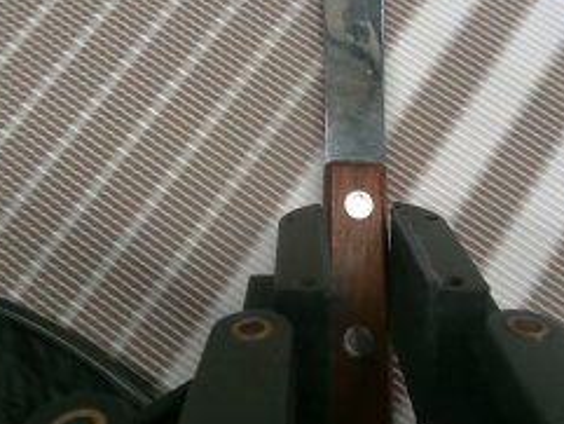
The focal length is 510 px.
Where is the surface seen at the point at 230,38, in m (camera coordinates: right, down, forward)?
(-0.012, -0.042, 0.124)

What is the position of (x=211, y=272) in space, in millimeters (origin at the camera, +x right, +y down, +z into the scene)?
(-15, 13, 114)

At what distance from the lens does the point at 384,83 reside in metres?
0.107

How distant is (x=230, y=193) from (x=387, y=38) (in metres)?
0.050

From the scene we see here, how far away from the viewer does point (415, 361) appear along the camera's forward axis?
77 millimetres

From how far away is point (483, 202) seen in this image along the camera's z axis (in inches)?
4.49

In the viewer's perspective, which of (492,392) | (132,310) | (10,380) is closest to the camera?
(492,392)

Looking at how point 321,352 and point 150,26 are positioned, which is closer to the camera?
point 321,352

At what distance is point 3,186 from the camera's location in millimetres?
120

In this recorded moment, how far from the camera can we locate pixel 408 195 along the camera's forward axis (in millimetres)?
109

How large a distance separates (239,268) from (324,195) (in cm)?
2.9

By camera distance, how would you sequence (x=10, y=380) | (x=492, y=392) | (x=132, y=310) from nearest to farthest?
(x=492, y=392) → (x=10, y=380) → (x=132, y=310)

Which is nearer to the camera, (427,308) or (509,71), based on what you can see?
(427,308)

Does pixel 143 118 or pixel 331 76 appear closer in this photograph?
pixel 331 76

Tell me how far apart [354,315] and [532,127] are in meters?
0.067

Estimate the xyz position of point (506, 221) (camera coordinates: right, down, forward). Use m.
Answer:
(0.051, 0.002, 0.113)

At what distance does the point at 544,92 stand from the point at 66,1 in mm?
118

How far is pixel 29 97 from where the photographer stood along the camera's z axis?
0.405 feet

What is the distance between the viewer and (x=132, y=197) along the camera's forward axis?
0.118m

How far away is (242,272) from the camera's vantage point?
0.372ft

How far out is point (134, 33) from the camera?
0.411ft

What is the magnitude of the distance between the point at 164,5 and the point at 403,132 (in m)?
0.066

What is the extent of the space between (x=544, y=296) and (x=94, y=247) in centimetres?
10.1
